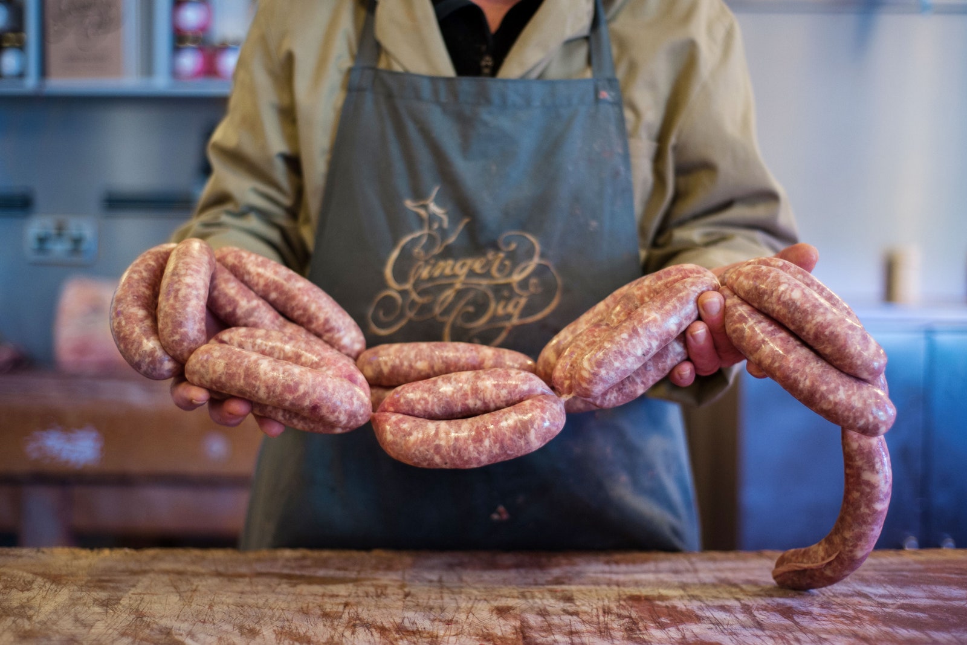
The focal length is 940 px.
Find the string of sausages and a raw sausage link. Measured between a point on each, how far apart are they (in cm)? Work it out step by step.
String of sausages: at (506, 384), depth ≈ 68.5 cm
Raw sausage link: at (471, 435), depth ≈ 65.9 cm
Difference in the image plane ≈ 4.2 cm
Depth difference = 68.5 - 65.9 = 2.6 cm
Distance = √(difference in the image plane² + depth difference²) = √(4.2² + 2.6²) = 4.9 cm
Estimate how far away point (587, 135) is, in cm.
86.5
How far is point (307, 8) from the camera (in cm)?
87.2
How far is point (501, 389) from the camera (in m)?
0.68
